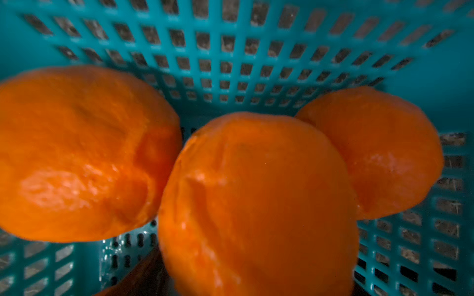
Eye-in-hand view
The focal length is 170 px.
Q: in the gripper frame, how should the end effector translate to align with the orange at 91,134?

Left: 5.3 cm and up: 6.6 cm

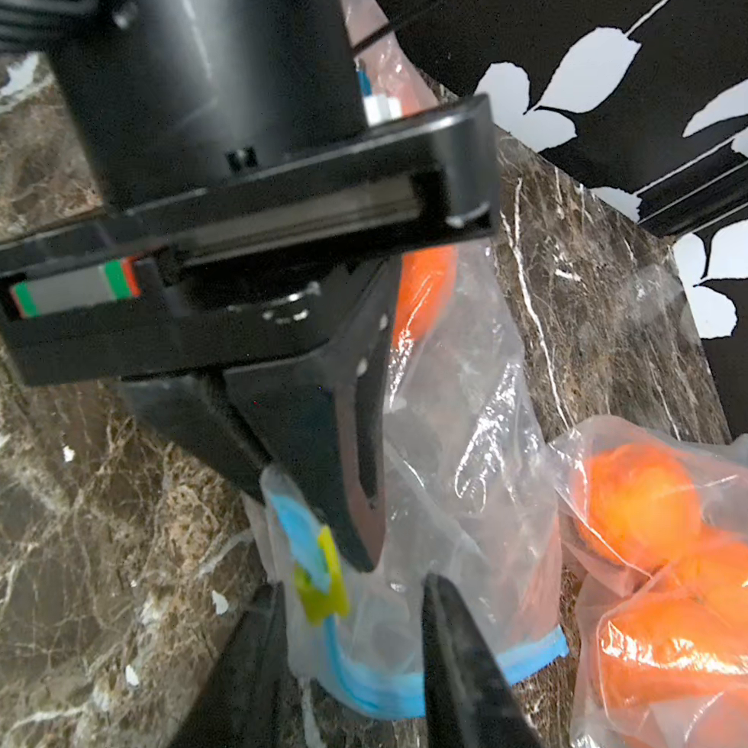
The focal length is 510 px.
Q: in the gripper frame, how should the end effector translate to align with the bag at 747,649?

Right: 20.0 cm and down: 16.8 cm

